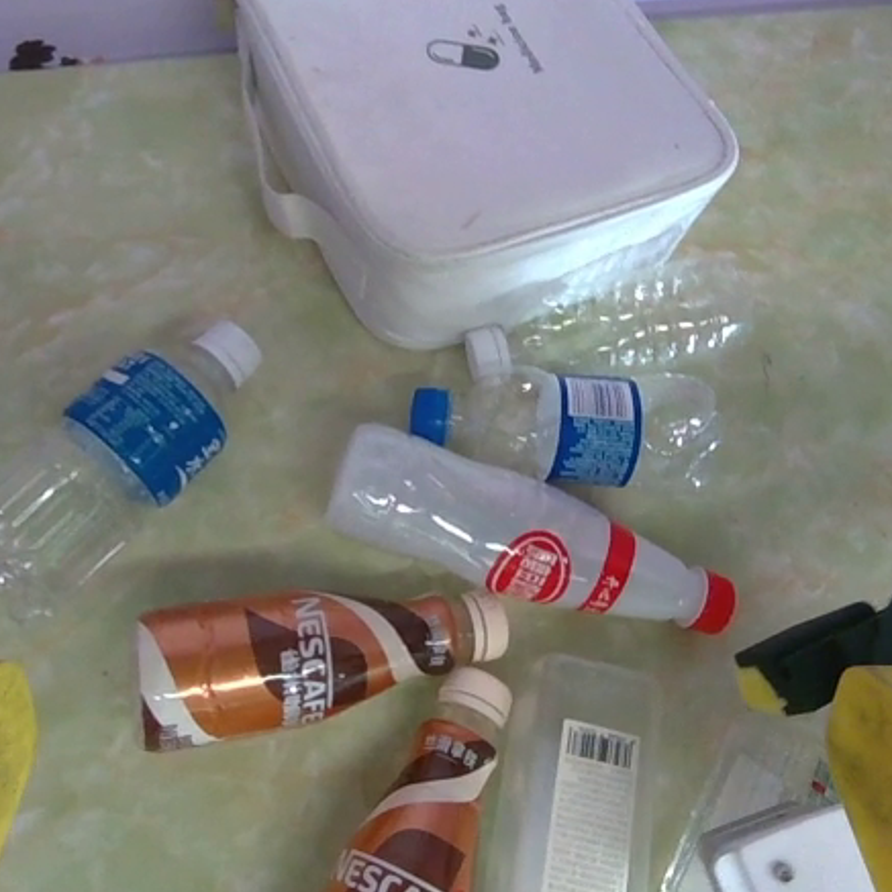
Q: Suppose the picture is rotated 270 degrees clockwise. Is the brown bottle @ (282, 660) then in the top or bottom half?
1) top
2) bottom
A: 2) bottom
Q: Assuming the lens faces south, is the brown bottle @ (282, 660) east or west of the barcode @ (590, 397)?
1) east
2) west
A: 1) east
